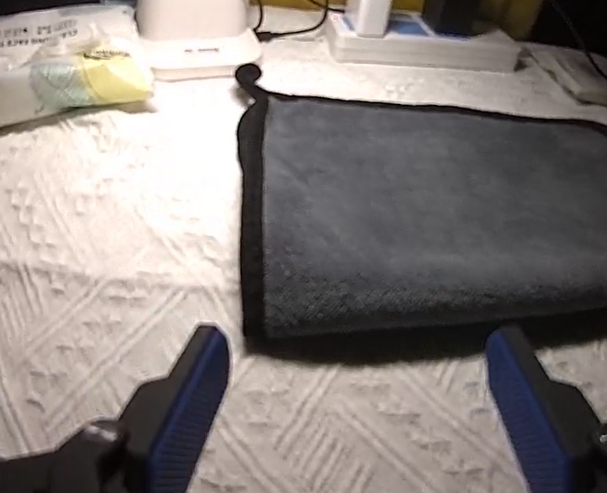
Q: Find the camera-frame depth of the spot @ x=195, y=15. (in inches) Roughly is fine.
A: Approximately 14 inches.
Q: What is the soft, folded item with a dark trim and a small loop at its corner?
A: It is a folded cloth that looks like a towel.
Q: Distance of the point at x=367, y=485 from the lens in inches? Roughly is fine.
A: Approximately 7 inches.
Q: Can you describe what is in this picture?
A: A folded grey cloth with black edging lies on a white patterned covering, with a plastic packet, a white device and a white power strip behind it and two gripper fingers in the foreground.
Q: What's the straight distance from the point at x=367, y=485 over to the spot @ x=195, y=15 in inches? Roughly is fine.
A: Approximately 14 inches.
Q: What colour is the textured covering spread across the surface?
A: The textured covering is white.
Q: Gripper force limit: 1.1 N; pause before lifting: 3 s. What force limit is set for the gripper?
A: The gripper force limit is 1.1 N.
